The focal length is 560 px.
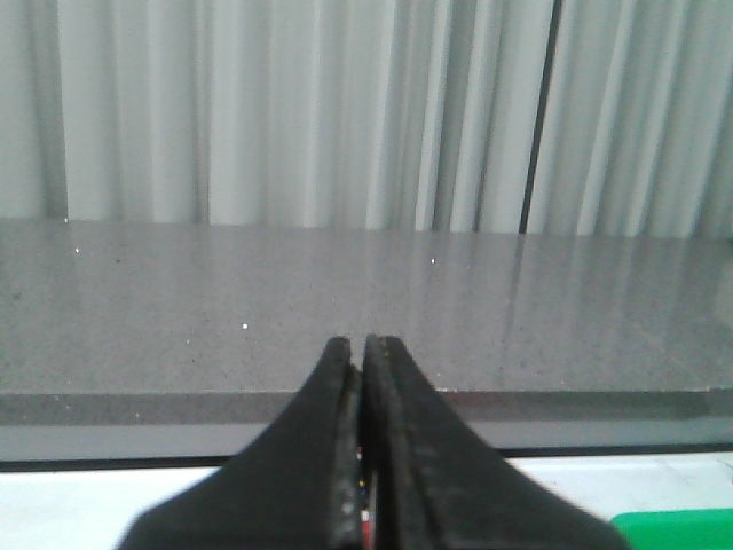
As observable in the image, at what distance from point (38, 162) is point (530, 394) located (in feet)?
3.318

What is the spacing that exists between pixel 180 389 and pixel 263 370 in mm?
90

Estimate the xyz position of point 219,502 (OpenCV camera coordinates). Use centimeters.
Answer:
(-1.6, 2.7, 6.1)

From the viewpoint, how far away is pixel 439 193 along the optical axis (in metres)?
1.231

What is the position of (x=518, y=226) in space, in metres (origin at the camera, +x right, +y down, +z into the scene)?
(0.341, -0.052, 1.270)

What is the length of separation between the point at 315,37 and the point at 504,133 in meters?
0.441

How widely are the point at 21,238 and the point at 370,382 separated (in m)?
1.117

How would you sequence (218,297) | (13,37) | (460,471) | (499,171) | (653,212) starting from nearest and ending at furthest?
(460,471), (218,297), (13,37), (499,171), (653,212)

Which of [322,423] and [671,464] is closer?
[322,423]

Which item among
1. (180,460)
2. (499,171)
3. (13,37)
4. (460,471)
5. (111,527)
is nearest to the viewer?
(460,471)

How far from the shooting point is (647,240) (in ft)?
4.004

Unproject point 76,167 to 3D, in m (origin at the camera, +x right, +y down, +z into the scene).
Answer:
(-0.565, -0.158, 1.098)

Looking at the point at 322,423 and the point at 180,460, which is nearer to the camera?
the point at 322,423

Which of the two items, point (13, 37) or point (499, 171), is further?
point (499, 171)

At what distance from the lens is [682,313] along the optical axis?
84.1 centimetres

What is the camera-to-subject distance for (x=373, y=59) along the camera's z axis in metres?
1.100

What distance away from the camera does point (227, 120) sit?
43.25 inches

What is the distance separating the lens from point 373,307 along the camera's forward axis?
81.2cm

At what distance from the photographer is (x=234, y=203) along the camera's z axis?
45.46 inches

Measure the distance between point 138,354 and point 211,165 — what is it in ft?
1.847

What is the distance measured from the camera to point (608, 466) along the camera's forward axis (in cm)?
64.3

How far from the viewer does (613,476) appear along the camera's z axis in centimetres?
62.9

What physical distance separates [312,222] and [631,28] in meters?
0.777
